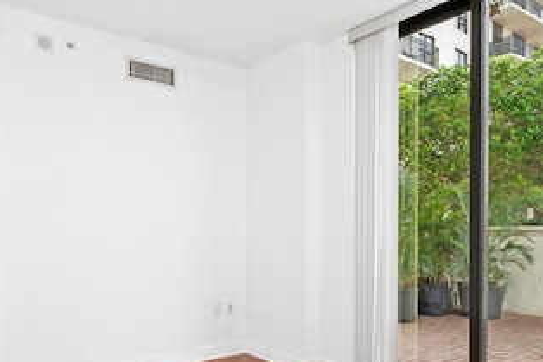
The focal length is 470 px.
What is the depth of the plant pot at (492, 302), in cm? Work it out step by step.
Opposite edges: (458, 291), (506, 291)
Real size ≈ 31.8 cm
Apparent size = 506 - 458 = 48 px
Depth = focal length · real size / apparent size = 470 · 31.8 / 48 = 311.4 cm
